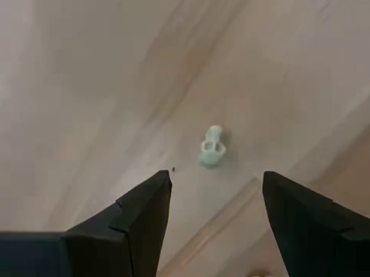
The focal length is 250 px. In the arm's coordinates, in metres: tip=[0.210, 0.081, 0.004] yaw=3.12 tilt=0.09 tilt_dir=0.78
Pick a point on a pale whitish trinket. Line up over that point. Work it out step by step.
Pale whitish trinket: at (211, 146)
Spot straight below the gripper: (219, 158)
Offset right in the picture ≈ -0.004 m
Offset up in the picture ≈ 0.008 m
Picture right, in the arm's axes = (cos(yaw), sin(yaw)) = (cos(3.12), sin(3.12)) = (-1.000, 0.022)
Picture up, in the arm's axes = (-sin(yaw), cos(yaw)) = (-0.022, -1.000)
Move = offset right · picture right + offset up · picture up = -0.004 · (-1.000, 0.022) + 0.008 · (-0.022, -1.000) = (0.004, -0.008) m
New position = tip + move = (0.210, 0.081) + (0.004, -0.008) = (0.214, 0.073) m
Length of the move = √(0.004² + (-0.008)²) = 0.009 m
Lined up already (within 0.02 m)? 0.009 < 0.02, so yes
